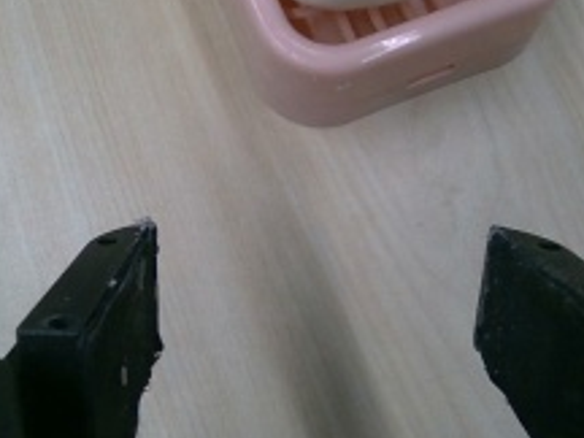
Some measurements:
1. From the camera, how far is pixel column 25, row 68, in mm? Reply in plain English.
The range from the camera to pixel column 25, row 68 is 170 mm.
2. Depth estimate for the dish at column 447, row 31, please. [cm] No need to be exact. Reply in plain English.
The distance from the camera to the dish at column 447, row 31 is 14 cm.
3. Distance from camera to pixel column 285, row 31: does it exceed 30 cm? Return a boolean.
false
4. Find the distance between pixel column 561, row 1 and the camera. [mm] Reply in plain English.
Pixel column 561, row 1 sits 178 mm from the camera.
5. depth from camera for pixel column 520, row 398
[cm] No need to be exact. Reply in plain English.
Pixel column 520, row 398 sits 9 cm from the camera.
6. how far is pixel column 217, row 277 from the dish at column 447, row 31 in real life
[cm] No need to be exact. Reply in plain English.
The vector from the dish at column 447, row 31 to pixel column 217, row 277 has a length of 9 cm.
